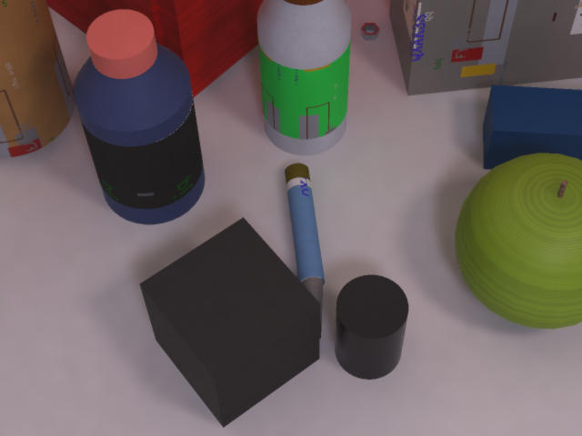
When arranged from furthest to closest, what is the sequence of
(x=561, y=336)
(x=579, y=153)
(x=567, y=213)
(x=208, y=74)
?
(x=208, y=74) → (x=579, y=153) → (x=561, y=336) → (x=567, y=213)

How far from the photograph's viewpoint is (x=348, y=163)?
56.1cm

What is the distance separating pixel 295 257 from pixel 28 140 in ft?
0.514

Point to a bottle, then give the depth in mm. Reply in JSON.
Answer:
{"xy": [139, 120], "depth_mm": 473}

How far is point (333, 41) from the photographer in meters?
0.496

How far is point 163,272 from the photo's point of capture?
462 millimetres

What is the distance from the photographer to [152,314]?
47.4 cm

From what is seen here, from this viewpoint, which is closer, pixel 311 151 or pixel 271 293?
pixel 271 293

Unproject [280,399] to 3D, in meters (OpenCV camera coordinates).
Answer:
(-0.005, 0.086, 0.489)

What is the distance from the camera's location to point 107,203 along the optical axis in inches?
21.62

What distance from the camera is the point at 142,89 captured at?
1.537 ft

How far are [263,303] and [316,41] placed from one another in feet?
0.427

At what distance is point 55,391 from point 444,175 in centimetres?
23.0

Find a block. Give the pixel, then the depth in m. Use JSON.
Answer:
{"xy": [234, 320], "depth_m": 0.448}

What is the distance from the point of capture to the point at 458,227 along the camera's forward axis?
19.10 inches

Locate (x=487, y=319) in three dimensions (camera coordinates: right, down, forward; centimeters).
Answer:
(9.7, 5.0, 50.9)

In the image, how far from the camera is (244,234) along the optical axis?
1.546 ft

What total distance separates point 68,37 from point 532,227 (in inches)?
12.15

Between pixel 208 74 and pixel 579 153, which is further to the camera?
pixel 208 74
